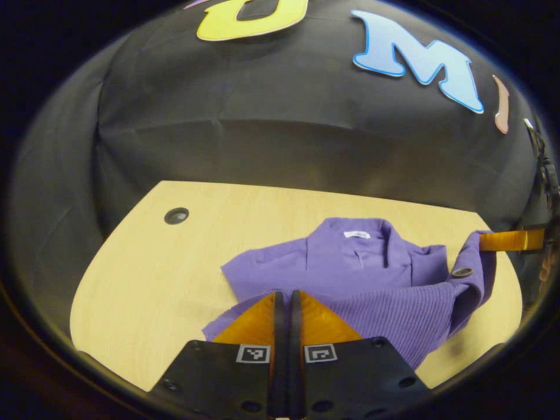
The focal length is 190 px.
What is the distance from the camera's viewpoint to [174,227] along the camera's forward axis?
34.0 cm

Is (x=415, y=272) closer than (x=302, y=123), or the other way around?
(x=415, y=272)

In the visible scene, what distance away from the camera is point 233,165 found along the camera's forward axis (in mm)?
464

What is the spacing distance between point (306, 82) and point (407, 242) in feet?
1.481

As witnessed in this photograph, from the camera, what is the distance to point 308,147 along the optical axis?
41.2 centimetres

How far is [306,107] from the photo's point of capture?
0.348 meters

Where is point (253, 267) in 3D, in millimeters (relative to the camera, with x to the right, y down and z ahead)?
(-40, 96, 261)

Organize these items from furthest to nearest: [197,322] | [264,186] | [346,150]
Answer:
1. [264,186]
2. [346,150]
3. [197,322]

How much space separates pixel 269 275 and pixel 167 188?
40.9cm

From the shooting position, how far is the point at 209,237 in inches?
12.90

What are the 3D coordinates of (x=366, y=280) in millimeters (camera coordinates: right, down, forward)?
(130, 122, 243)

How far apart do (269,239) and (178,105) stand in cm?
45.8

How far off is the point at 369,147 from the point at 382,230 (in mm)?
225

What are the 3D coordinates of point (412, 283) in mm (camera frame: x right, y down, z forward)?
(217, 136, 228)

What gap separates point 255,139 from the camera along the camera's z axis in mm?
415

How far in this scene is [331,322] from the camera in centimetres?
8.9

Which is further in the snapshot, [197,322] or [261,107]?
[261,107]

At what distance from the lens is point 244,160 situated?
451 millimetres

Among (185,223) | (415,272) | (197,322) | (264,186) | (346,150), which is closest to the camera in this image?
(197,322)

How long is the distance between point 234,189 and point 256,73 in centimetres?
33.5

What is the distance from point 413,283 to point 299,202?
0.314 metres

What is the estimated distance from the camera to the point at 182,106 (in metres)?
0.372

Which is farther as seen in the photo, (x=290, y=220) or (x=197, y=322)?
(x=290, y=220)
